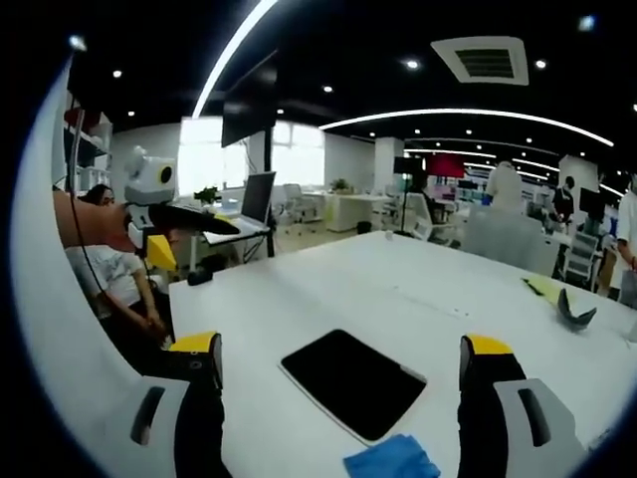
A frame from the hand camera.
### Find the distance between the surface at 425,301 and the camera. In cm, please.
approx. 54.1 centimetres

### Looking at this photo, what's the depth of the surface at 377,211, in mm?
approx. 5283 millimetres

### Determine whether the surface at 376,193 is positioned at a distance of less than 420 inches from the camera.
yes

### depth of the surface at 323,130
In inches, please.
approx. 217.8 inches

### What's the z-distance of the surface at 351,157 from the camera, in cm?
approx. 626.3 centimetres

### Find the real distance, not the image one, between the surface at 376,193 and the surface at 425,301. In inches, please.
approx. 172.8 inches

